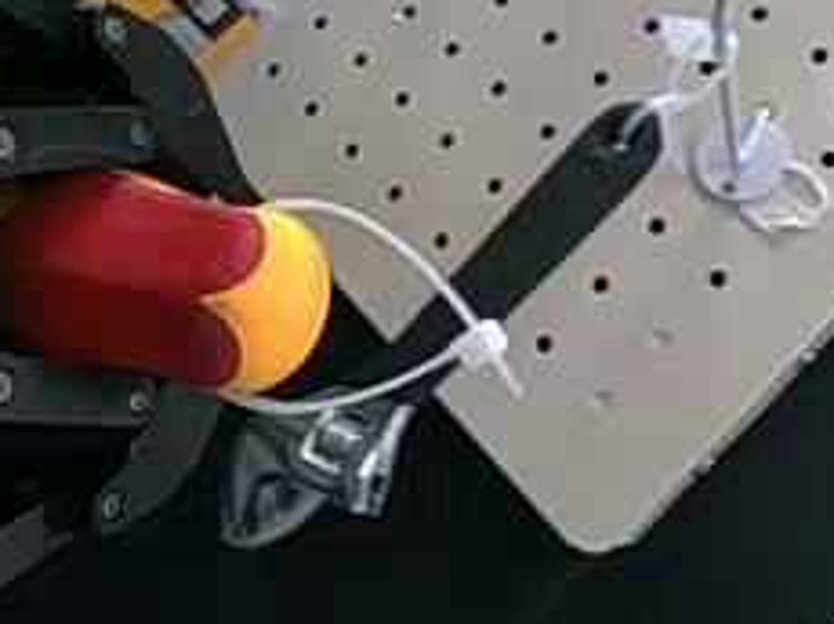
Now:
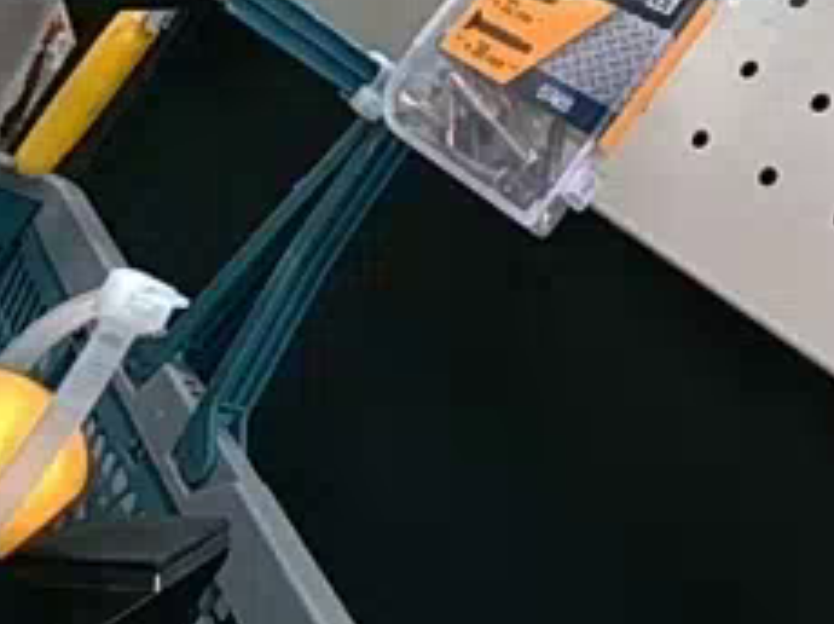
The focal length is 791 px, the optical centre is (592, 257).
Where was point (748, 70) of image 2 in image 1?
[362, 60]
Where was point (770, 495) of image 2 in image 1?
hidden
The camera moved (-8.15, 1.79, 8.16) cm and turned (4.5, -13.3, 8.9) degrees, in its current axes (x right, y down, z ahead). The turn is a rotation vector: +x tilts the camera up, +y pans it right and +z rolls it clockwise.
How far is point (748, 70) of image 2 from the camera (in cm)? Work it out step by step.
In image 1: (362, 60)
Lens distortion: small
Without the rotation = (362, 60) rotated by (-4.5, 13.3, -8.9) degrees = (532, 153)
Parallax in x = 532 − 748 = -216 px
Pixels from centre = 532 − 592 = -60 px
Depth = (focal length × move right − pixels from centre × move ahead) ÷ parallax = (791 × (-8.15) − (-60) × 8.16) ÷ (-216) = (-6446.65 − (-489.6)) ÷ (-216) = -5957.05 ÷ (-216) = 27.6 cm
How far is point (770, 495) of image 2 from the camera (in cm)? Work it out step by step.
In image 1: hidden, so can't triangulate
Estimated depth ≈ 24.3 cm
